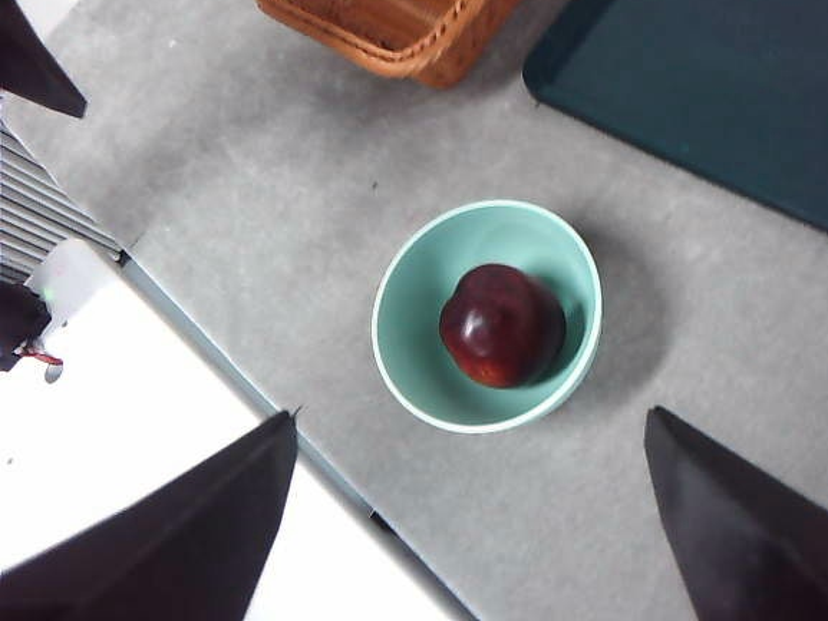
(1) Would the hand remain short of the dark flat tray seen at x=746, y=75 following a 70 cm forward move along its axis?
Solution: No
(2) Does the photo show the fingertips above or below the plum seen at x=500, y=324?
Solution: Below
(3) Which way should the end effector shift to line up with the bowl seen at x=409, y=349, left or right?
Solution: Left
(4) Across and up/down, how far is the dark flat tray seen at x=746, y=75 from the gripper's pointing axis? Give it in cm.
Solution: 15.5 cm to the right, 4.5 cm up
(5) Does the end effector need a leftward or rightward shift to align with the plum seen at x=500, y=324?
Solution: Right
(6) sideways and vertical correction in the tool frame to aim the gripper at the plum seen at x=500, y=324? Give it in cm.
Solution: 1.3 cm to the right, 6.1 cm down
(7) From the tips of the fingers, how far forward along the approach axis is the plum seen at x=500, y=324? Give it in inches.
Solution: 6.8 in
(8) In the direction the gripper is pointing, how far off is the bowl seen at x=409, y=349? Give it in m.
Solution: 0.205 m
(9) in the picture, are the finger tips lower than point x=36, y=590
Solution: No
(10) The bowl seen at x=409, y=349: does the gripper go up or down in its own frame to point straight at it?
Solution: Down
